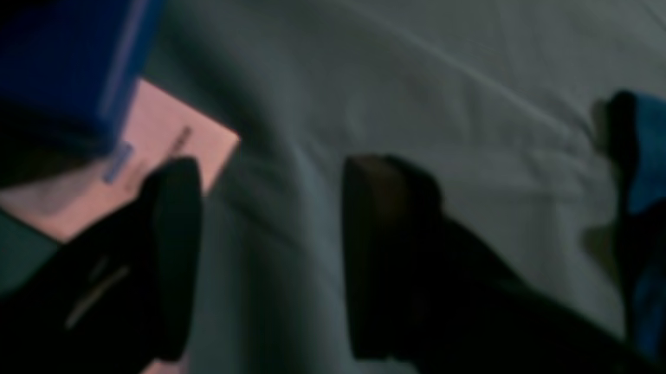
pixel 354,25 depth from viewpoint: 234 mm
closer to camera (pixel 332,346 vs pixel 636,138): Pixel 332,346
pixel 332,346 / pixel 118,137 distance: 111 mm
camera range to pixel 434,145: 230 mm
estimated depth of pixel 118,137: 159 mm
